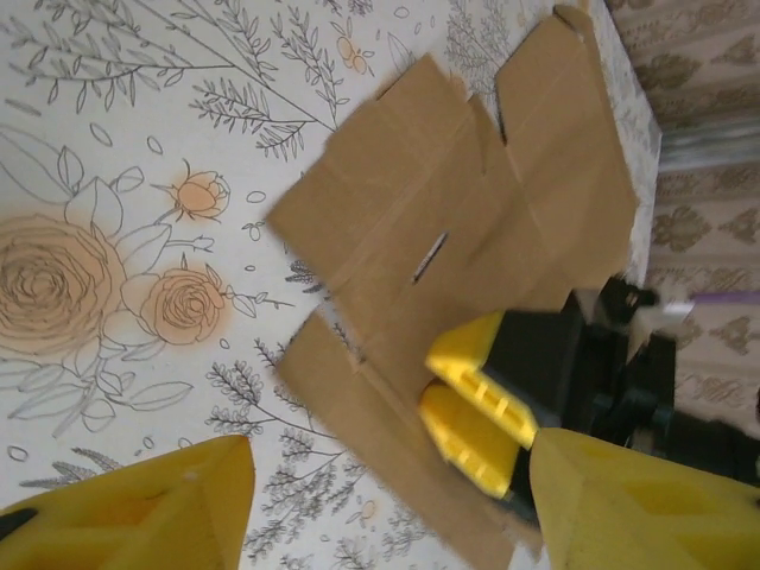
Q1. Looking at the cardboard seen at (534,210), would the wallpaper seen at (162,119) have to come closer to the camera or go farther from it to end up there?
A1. Farther.

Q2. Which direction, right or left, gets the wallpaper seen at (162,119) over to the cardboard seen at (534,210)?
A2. Right.

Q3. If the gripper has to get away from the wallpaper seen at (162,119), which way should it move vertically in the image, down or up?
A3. Down.

